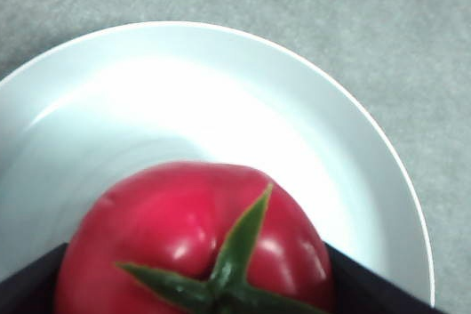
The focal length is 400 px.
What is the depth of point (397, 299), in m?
0.086
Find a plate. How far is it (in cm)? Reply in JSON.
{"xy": [124, 99], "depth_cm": 16.3}
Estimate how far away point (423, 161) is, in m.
0.186
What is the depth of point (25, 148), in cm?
15.2
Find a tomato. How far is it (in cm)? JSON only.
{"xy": [167, 217], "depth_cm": 10.1}
